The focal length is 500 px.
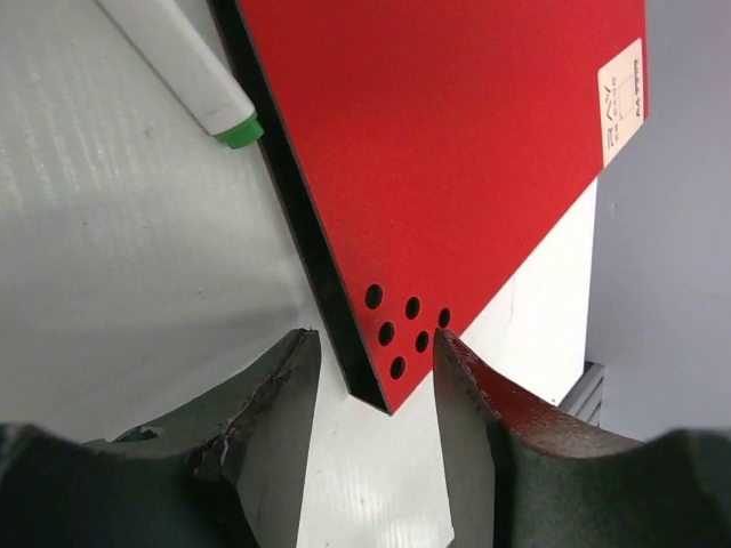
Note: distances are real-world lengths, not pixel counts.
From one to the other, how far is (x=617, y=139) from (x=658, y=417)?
30.8cm

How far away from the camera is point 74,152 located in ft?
0.33

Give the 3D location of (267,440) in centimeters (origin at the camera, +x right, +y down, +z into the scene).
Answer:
(-1.6, 2.8, 8.2)

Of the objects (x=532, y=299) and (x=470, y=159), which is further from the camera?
(x=532, y=299)

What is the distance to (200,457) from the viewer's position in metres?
0.06

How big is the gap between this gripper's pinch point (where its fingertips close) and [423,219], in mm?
48

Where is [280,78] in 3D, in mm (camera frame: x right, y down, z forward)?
(-21, -48, 123)

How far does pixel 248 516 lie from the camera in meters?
0.07

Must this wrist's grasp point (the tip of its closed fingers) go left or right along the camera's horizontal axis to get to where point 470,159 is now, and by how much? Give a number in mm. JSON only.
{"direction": "right", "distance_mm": 38}

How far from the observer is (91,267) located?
108 millimetres

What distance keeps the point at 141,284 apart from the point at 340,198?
2.26 inches

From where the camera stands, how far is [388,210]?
0.16m

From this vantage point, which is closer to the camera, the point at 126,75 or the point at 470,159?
the point at 126,75

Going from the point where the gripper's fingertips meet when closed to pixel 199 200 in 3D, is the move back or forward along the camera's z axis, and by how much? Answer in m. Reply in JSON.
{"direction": "back", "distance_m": 0.025}

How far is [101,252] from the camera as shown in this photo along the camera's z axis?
0.356 ft

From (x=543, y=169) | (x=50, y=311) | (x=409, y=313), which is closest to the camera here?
(x=50, y=311)

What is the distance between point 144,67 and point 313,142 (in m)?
0.04

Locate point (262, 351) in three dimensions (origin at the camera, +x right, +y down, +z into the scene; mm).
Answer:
(-31, 23, 148)

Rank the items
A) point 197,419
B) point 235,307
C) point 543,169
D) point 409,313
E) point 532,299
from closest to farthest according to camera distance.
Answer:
point 197,419, point 235,307, point 409,313, point 543,169, point 532,299

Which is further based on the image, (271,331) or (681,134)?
(681,134)

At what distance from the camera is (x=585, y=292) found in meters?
0.39

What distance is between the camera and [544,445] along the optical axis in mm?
62

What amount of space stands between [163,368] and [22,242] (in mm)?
43

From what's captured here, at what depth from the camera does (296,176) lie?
13.8 centimetres

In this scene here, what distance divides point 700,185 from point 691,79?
83 mm

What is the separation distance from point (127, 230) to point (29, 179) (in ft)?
0.07

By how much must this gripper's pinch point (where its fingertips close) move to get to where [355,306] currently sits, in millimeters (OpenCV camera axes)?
(-5, -10, 2)
